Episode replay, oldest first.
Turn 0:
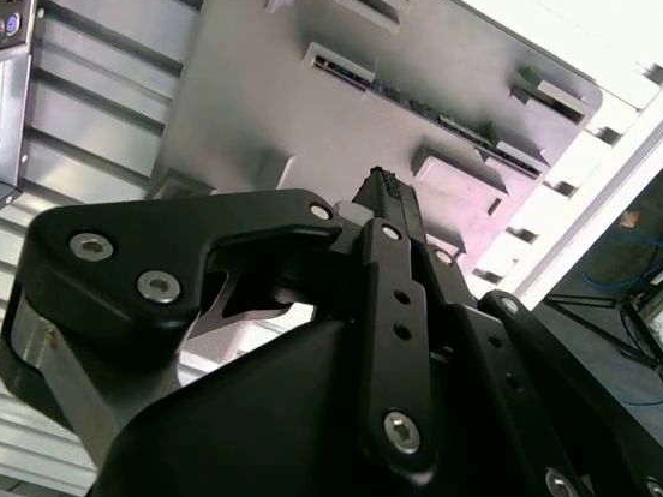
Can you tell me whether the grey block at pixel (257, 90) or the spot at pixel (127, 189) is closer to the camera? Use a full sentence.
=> The grey block at pixel (257, 90) and the spot at pixel (127, 189) differ in depth, and the closer of them is the grey block at pixel (257, 90).
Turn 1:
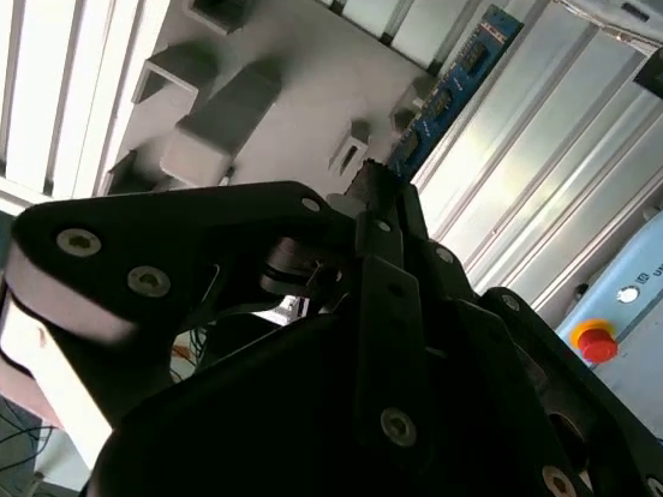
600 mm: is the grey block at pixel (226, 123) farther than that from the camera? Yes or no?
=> no
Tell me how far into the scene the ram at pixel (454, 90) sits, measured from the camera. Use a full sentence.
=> Measured from the camera, the ram at pixel (454, 90) is 147 mm away.
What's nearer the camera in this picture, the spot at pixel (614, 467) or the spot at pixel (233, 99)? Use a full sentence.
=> Between the spot at pixel (614, 467) and the spot at pixel (233, 99), the one that comes first in depth is the spot at pixel (614, 467).
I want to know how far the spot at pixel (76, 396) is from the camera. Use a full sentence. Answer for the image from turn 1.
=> The distance from the camera to the spot at pixel (76, 396) is 72 mm.
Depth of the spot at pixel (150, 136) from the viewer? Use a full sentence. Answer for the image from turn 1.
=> The spot at pixel (150, 136) lies at roughly 372 mm from the camera.
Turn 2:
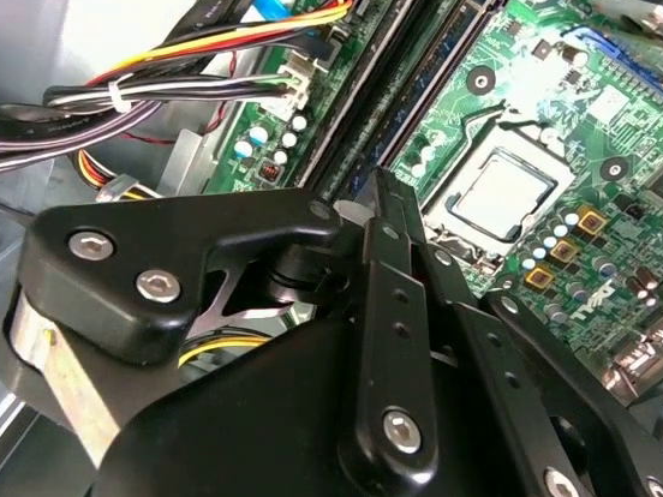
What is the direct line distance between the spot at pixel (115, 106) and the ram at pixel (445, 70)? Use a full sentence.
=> The ram at pixel (445, 70) lies at a distance from the spot at pixel (115, 106) of about 120 mm.
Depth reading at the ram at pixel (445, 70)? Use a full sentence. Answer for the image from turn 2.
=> The distance from the camera to the ram at pixel (445, 70) is 182 mm.
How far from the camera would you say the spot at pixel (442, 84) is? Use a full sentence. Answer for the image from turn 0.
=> Seen from the camera, the spot at pixel (442, 84) lies at a depth of 256 mm.
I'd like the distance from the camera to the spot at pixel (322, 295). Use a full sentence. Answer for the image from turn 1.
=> The estimated depth of the spot at pixel (322, 295) from the camera is 112 mm.
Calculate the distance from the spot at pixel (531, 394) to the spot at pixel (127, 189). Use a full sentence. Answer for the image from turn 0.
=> The direct distance between the spot at pixel (531, 394) and the spot at pixel (127, 189) works out to 294 mm.
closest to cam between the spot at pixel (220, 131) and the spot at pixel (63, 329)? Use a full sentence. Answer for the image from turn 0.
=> Of the two, the spot at pixel (220, 131) and the spot at pixel (63, 329), the one nearest the camera is the spot at pixel (63, 329).
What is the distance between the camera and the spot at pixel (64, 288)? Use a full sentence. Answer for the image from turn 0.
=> The range from the camera to the spot at pixel (64, 288) is 73 mm.
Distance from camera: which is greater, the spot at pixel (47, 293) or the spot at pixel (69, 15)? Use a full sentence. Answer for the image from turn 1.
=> For the spot at pixel (47, 293) versus the spot at pixel (69, 15), the deeper object is the spot at pixel (69, 15).
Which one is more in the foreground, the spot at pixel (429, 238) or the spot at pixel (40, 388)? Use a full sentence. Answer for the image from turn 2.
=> Comparing the spot at pixel (429, 238) with the spot at pixel (40, 388), the nearer to the camera is the spot at pixel (40, 388).
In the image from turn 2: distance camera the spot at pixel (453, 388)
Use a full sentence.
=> The spot at pixel (453, 388) sits 88 mm from the camera.
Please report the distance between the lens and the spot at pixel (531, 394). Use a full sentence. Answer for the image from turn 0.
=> The range from the camera to the spot at pixel (531, 394) is 85 mm.
